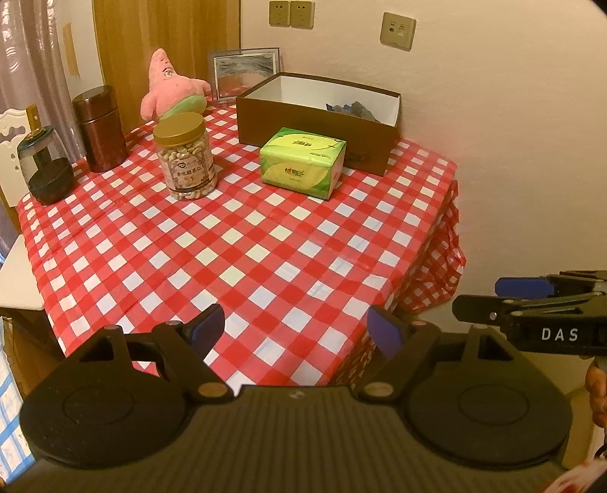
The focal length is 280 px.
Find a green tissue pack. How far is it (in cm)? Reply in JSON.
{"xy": [304, 161], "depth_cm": 45.7}
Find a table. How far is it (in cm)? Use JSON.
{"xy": [266, 266], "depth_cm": 40.6}
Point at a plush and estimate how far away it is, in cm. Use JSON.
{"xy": [169, 85], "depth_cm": 60.9}
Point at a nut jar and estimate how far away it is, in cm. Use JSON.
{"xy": [186, 157], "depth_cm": 43.5}
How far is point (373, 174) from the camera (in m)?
0.570
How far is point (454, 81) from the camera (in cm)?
52.2
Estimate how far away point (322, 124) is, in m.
0.530
